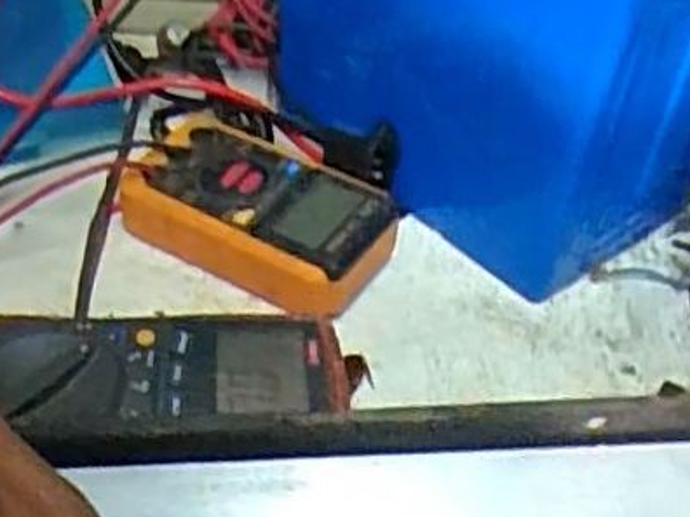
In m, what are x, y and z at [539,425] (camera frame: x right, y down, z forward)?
(0.042, 0.037, 0.225)

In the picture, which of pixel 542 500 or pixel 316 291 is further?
pixel 316 291

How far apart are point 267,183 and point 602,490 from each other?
0.854 ft

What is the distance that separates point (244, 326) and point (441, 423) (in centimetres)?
15.8

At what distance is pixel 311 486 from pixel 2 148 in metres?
0.331

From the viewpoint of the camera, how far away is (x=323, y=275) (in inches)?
16.36

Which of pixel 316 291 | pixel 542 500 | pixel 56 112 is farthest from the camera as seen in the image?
pixel 56 112

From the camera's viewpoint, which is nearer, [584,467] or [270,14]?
[584,467]

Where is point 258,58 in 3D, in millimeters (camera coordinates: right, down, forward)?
(-45, -104, 544)

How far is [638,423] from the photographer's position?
229 mm

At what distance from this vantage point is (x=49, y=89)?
526 millimetres

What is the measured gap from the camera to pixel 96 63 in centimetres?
52.6

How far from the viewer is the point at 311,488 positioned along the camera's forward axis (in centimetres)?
21.4

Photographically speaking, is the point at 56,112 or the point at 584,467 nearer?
the point at 584,467

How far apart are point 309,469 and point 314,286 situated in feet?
0.670

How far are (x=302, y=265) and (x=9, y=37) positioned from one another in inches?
9.50

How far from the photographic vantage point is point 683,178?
49.9 cm

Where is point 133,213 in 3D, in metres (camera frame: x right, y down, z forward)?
(-0.093, -0.020, 0.452)

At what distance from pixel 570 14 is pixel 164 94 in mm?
213

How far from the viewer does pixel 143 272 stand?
0.449 meters

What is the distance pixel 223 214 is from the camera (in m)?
0.436

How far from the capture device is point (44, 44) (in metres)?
0.544

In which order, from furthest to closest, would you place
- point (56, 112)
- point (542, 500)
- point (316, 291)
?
1. point (56, 112)
2. point (316, 291)
3. point (542, 500)
